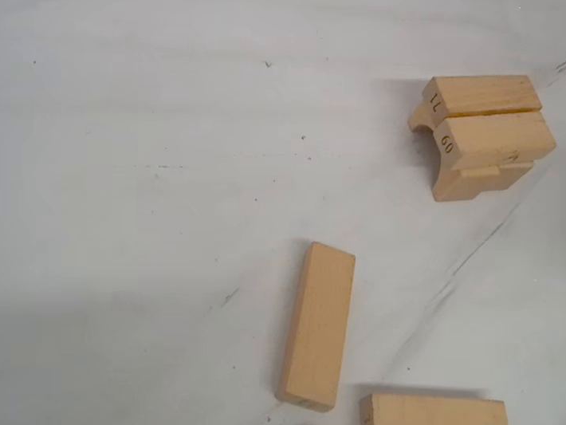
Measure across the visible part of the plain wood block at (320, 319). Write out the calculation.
Actual size ≈ 7.6 cm
Endpoints: (304, 406), (334, 249)
Size in the image = √((334 - 304)² + (406 - 249)²) = 160 px
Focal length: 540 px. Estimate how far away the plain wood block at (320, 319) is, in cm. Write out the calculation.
Distance from the camera = focal length · actual size / size in the image = 540 · 7.6 / 160 = 25.6 cm
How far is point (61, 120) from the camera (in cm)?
27.4
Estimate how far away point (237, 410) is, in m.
0.245
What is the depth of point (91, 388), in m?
0.227
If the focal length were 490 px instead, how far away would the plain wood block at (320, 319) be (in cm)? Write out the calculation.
Distance from the camera = focal length · actual size / size in the image = 490 · 7.6 / 160 = 23.3 cm
